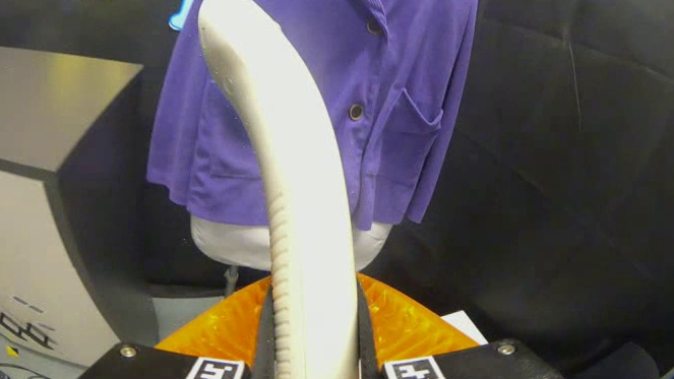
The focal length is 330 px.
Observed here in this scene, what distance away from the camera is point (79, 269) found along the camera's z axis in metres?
0.27

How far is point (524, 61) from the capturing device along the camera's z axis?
0.70m

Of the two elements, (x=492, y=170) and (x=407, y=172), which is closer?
(x=407, y=172)

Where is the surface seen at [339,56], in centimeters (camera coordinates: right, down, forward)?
(0.4, -17.1, 34.8)

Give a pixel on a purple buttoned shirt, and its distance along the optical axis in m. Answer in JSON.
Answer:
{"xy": [327, 54], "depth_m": 0.345}

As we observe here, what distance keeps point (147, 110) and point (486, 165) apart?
956mm

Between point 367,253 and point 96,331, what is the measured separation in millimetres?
449

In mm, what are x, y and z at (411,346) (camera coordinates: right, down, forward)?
(23, 56, 89)

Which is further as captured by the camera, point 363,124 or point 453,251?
point 453,251

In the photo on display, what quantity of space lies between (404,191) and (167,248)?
0.76 meters

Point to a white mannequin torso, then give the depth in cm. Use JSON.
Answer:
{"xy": [225, 245], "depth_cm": 47.3}

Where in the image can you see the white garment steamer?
(287,185)

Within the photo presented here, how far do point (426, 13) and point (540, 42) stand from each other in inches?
21.29

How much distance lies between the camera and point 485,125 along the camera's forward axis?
831 millimetres

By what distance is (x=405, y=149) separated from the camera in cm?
42.2

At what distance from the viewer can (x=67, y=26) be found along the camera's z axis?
57.6 centimetres

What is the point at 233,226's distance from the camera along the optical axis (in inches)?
17.85

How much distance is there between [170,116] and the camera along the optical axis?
1.235ft

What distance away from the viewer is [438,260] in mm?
947

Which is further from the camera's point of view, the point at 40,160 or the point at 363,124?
the point at 363,124
